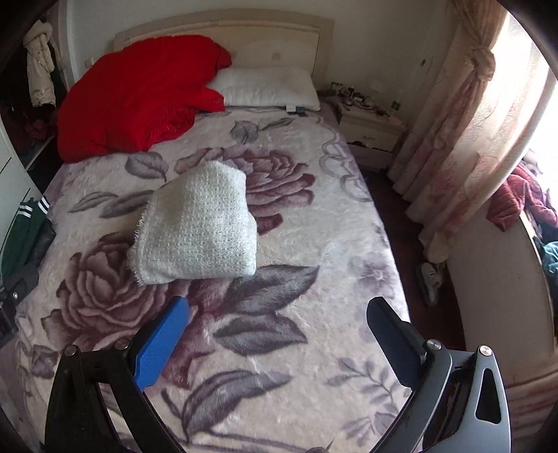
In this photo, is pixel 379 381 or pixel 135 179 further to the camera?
pixel 135 179

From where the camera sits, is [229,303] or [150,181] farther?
[150,181]

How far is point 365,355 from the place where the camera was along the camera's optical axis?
17.53 inches

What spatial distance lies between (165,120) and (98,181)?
1.377 feet

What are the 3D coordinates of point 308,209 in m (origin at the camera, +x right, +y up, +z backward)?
(0.099, 0.094, -0.670)

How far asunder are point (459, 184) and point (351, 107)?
2.785 ft

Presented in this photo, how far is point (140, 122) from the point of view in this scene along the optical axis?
0.71m

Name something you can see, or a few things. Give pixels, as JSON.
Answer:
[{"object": "nightstand", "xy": [369, 128]}]

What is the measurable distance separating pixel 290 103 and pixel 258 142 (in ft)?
1.24

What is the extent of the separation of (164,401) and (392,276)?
2.283 ft

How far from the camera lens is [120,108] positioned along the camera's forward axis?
62.8cm

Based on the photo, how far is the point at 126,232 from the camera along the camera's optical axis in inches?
22.12

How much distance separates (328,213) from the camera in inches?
26.40

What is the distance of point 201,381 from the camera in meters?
0.38

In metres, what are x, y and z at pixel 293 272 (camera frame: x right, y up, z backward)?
(0.041, -0.087, -0.551)

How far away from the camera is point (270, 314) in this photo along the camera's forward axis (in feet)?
1.59

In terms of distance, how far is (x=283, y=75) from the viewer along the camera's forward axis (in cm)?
100.1
